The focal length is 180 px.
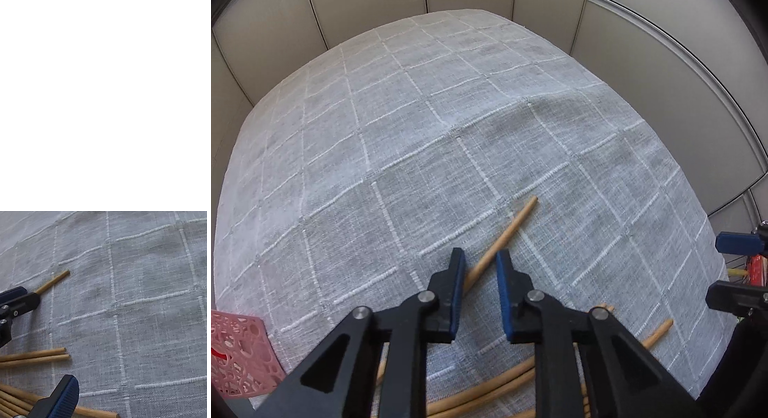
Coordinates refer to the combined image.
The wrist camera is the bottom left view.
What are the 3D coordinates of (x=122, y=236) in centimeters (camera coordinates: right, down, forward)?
(1.7, -7.9, 19.5)

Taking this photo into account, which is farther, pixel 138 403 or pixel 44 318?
pixel 44 318

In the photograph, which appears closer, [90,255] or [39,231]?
[90,255]

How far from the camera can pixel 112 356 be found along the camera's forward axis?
0.163m

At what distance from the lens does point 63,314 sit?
198 mm

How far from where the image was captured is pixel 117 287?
18.0cm

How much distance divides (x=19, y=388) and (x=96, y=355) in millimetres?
104

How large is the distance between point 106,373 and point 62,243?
157 millimetres

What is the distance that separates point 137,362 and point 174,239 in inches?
4.40

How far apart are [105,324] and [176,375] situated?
0.238 ft

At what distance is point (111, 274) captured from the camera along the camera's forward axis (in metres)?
0.187

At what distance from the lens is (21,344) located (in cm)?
21.3

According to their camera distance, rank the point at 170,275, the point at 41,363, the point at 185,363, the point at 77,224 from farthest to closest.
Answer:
the point at 77,224 > the point at 41,363 > the point at 170,275 > the point at 185,363

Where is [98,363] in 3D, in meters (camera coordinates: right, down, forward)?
(-0.005, 0.040, 0.167)

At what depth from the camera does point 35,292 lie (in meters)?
0.225

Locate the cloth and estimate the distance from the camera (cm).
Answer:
[173, 267], 16.1 cm

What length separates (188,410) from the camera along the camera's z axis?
0.410 ft

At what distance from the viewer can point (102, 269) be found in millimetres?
193
